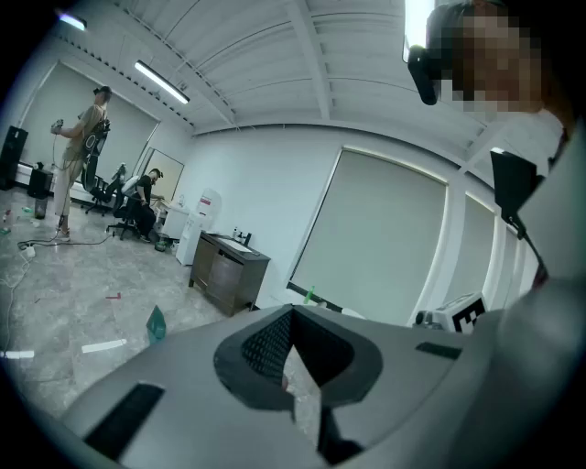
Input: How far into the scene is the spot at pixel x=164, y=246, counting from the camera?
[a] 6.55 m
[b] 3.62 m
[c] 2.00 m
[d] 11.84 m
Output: c
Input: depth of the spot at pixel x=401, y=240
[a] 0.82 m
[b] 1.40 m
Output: b
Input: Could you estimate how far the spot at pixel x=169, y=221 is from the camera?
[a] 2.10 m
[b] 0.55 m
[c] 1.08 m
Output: a
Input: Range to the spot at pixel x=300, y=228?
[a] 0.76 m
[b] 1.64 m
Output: b
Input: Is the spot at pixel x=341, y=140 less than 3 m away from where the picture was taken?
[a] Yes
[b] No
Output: a
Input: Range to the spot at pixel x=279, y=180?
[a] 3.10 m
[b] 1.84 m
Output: b
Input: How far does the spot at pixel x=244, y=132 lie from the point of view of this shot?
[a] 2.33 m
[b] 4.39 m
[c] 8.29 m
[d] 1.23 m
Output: a
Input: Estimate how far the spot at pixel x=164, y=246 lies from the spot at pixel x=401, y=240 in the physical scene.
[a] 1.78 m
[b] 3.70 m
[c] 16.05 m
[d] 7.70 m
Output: b
